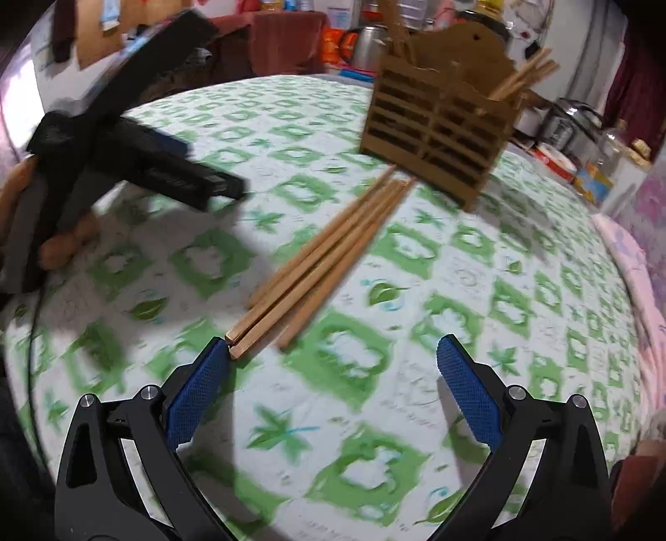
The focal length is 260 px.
how far away is the chopsticks @ 328,254 from the camera in this shot
Use centimeters. Format: JSON -> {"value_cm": 16.3}
how far away is pixel 319,326 from the camera in this shot
Use centimeters. Format: JSON -> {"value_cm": 13.1}
how far away is pixel 498,395 from the camera in this shot
Use centimeters. Format: JSON -> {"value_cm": 6.5}
